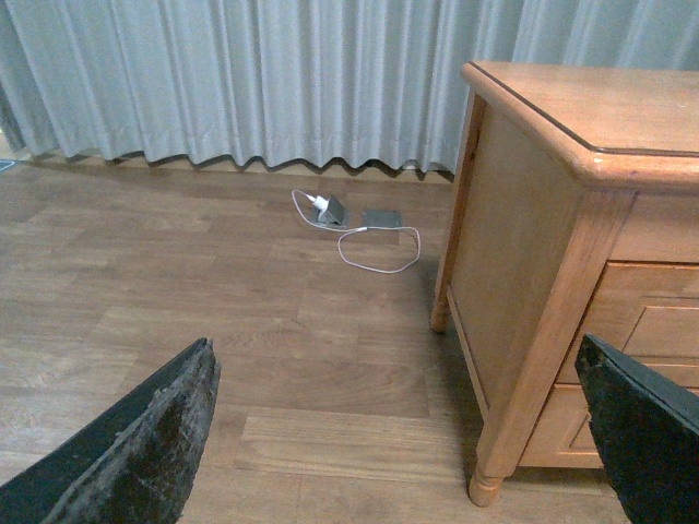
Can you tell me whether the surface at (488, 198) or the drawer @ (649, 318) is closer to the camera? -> That would be the drawer @ (649, 318).
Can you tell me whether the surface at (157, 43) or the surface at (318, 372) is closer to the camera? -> That would be the surface at (318, 372).
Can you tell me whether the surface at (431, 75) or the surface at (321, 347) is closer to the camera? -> That would be the surface at (321, 347).
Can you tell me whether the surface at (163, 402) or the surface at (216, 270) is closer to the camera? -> That would be the surface at (163, 402).
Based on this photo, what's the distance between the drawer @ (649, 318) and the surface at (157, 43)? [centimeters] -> My estimate is 159.2 centimetres.
